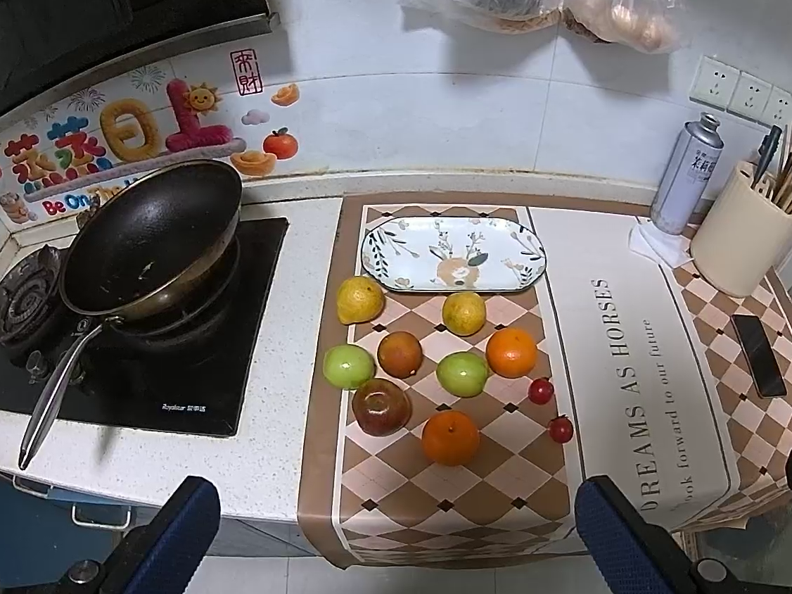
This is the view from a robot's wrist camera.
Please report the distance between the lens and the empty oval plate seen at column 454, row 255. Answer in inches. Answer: That's 25.5 in.
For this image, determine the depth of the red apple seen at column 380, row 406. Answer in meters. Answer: 0.470 m.
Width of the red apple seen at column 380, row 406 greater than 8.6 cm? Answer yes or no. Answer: no
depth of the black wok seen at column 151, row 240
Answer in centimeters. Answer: I'd say 61.8 cm.
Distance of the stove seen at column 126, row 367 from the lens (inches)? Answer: It's about 22.2 in away.
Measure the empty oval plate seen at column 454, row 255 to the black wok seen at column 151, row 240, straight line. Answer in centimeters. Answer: ~49.7 cm
